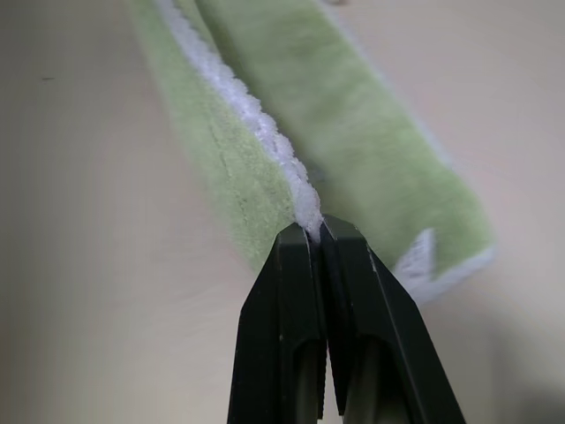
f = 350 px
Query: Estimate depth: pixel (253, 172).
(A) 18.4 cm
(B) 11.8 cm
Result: B
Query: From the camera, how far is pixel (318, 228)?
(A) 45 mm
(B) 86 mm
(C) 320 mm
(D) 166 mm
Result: B
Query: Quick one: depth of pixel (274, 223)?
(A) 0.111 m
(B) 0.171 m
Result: A
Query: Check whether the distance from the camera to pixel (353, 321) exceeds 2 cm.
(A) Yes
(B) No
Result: A
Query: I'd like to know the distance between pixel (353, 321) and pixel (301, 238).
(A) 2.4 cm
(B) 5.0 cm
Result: A
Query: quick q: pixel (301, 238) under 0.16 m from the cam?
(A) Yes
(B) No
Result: A
